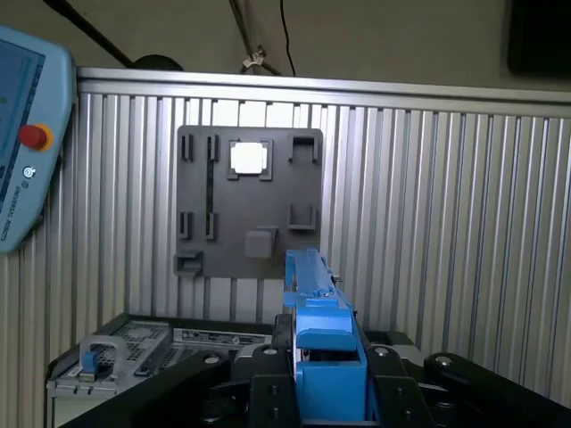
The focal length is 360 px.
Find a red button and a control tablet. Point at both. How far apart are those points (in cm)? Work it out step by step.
Red button: at (33, 135), depth ≈ 45.6 cm
Control tablet: at (18, 178), depth ≈ 48.1 cm
Offset in the image plane ≈ 6.6 cm
Depth offset = 48.1 - 45.6 = 2.5 cm
Distance = √(offset in the image plane² + depth offset²) = √(6.6² + 2.5²) = 7.1 cm
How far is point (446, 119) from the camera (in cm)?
51.8
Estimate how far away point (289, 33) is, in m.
1.306
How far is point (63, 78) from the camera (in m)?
0.469
